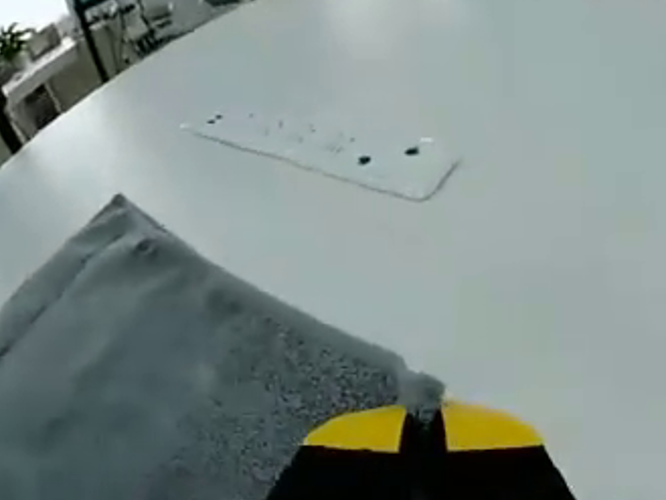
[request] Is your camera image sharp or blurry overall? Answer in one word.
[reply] Blurry
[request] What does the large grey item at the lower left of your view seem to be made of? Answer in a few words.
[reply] Soft woven fabric
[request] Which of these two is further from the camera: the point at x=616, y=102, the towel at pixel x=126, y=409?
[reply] My answer is the point at x=616, y=102.
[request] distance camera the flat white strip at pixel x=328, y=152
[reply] Roughly 31.6 cm from the viewpoint.
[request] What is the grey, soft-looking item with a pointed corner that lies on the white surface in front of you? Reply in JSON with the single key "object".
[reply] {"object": "cloth"}
